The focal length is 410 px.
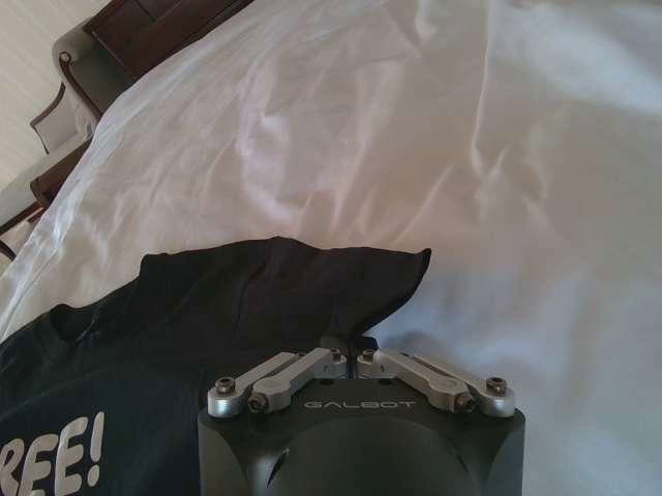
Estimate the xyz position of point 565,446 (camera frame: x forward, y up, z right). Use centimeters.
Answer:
(15.9, -7.8, 9.5)

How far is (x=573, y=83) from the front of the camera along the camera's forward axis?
28.1cm

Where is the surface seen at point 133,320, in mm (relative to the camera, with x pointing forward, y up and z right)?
(410, -71, -195)

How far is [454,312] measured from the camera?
21.4 cm

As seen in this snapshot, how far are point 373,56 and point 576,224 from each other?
1.207 ft

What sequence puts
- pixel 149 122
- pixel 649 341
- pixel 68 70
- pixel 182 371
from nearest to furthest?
pixel 649 341
pixel 182 371
pixel 149 122
pixel 68 70

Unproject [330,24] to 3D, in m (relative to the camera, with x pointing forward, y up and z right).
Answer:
(0.623, 0.352, 0.008)

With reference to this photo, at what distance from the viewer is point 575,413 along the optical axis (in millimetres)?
162

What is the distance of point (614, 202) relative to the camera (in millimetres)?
203

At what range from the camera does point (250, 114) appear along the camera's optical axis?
0.575 meters

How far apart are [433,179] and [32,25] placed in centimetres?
375.7

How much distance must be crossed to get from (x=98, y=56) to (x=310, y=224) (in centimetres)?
311.4

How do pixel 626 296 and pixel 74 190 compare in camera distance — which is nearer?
pixel 626 296

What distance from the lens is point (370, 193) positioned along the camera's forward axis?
0.335 meters

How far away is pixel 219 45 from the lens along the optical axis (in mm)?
1011

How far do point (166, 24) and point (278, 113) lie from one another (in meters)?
2.574

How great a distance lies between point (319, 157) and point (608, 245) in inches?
11.25

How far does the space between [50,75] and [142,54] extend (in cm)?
104.5

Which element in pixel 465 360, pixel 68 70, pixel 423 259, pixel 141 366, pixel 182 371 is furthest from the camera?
pixel 68 70

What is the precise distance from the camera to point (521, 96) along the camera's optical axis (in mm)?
307

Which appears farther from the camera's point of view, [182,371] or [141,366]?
[141,366]

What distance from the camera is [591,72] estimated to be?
0.275 m

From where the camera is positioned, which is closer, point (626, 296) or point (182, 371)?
point (626, 296)
